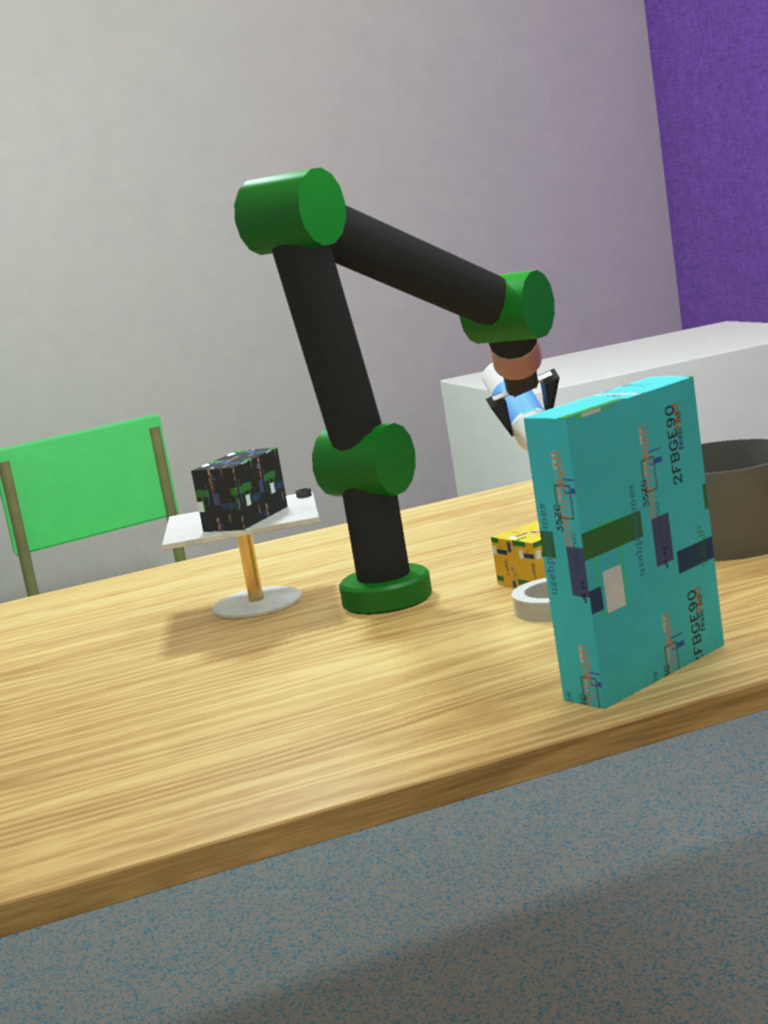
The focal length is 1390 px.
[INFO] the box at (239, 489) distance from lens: 1.8m
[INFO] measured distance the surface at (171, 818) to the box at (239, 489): 0.6m
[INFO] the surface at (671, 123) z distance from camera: 5.0m
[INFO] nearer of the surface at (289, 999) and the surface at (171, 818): The surface at (171, 818)
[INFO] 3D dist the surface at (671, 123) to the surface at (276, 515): 3.6m
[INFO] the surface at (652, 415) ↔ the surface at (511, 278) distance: 0.6m
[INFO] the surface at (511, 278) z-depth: 1.9m
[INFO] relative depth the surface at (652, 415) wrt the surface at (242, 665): -0.3m
